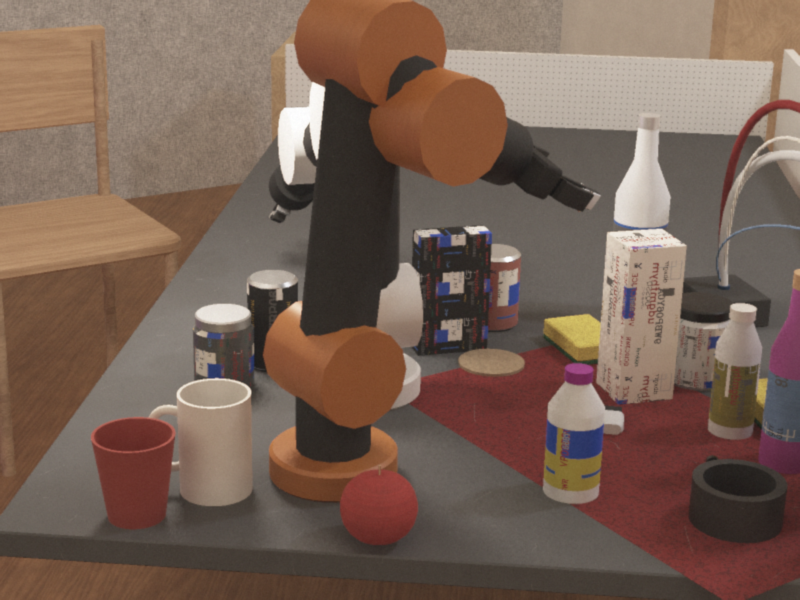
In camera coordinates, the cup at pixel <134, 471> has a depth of 4.8 feet.
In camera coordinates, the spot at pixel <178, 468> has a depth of 5.2 feet.
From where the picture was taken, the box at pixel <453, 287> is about 6.4 feet away.
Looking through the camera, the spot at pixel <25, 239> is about 10.0 feet away.
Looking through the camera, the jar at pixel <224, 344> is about 5.9 feet away.
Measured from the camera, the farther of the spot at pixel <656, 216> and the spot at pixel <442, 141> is the spot at pixel <656, 216>.
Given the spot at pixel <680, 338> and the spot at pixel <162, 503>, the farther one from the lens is the spot at pixel <680, 338>.
